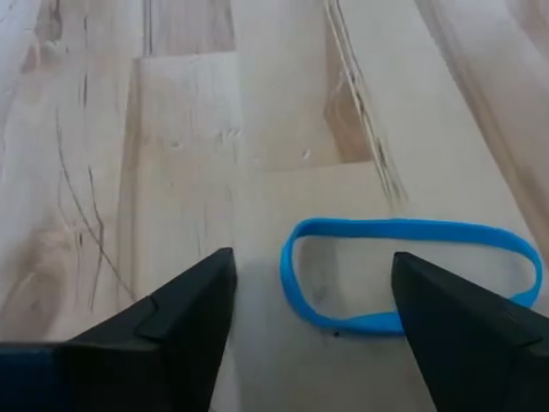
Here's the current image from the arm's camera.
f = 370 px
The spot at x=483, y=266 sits 11 cm from the camera.
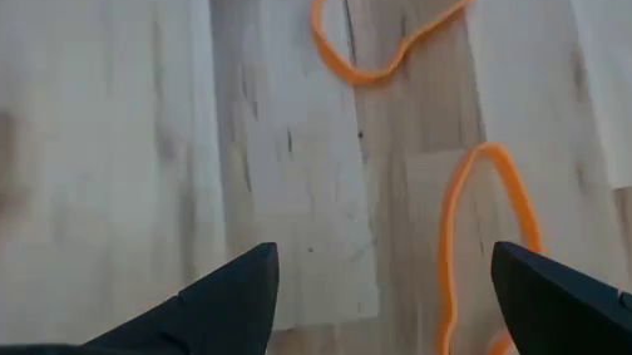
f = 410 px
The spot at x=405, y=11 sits 14 cm from the camera.
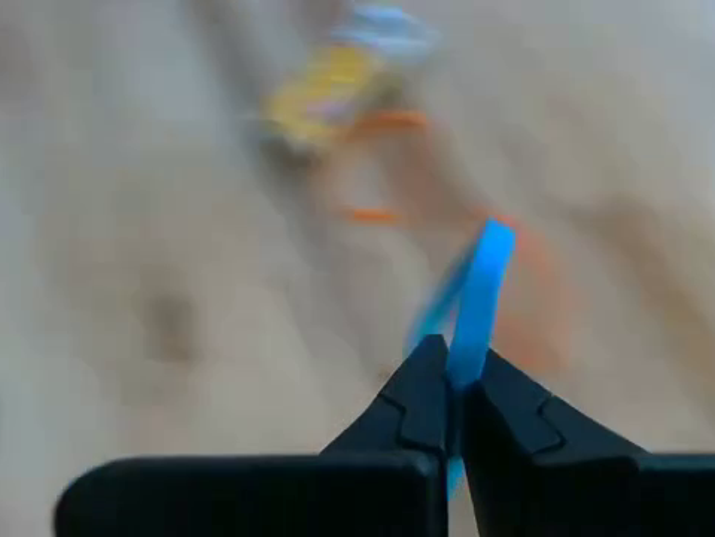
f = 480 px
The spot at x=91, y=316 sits 22 cm from the camera.
